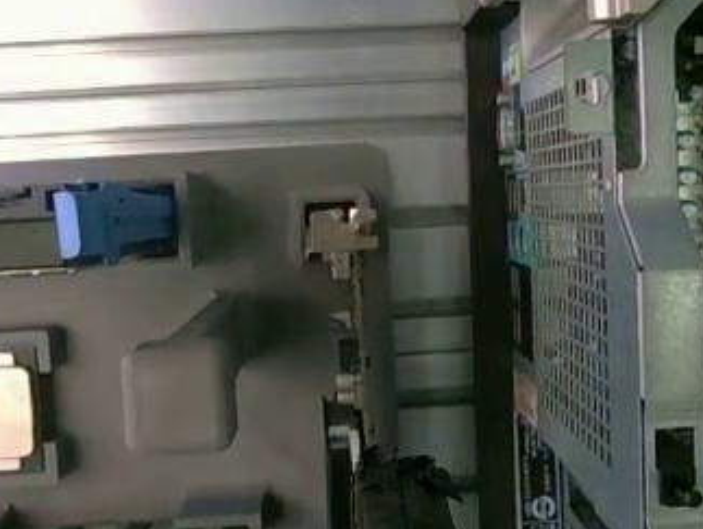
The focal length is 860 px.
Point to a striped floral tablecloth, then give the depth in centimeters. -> Not in view.
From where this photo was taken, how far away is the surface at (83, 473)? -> 37.3 cm.
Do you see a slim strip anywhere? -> Yes.
